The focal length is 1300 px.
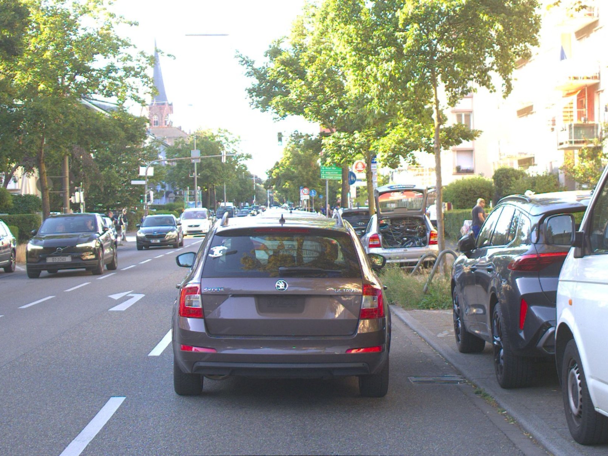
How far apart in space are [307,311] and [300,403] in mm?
843

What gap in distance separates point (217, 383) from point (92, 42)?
1272 inches

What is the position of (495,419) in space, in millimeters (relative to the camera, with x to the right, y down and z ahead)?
(1411, 1403, 9625)

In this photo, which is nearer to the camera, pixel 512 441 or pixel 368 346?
pixel 512 441

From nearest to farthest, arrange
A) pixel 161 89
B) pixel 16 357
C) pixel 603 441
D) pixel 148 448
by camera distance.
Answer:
1. pixel 603 441
2. pixel 148 448
3. pixel 16 357
4. pixel 161 89

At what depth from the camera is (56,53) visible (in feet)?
133

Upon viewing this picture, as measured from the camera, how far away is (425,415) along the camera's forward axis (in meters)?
9.84

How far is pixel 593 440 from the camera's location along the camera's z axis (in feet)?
26.2

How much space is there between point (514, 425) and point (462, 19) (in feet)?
42.6

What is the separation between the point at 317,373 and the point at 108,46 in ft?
106

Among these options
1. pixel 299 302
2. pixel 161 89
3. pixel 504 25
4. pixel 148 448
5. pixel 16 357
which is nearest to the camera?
pixel 148 448

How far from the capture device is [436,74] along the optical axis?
2071 cm

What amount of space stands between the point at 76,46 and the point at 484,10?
2283 cm

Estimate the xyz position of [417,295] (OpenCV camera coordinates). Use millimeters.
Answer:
(1761, 1041, 20206)

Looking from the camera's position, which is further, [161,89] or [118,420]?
[161,89]

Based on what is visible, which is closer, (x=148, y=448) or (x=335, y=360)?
(x=148, y=448)

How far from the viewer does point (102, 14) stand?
1655 inches

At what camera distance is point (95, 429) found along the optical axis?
30.0 feet

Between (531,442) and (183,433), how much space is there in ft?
7.82

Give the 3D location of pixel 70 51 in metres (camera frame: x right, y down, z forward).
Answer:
(-7.87, -5.90, 43.69)

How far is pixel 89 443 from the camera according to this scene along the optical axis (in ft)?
28.3

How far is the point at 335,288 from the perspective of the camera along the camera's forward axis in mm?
9433

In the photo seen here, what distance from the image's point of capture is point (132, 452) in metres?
8.31
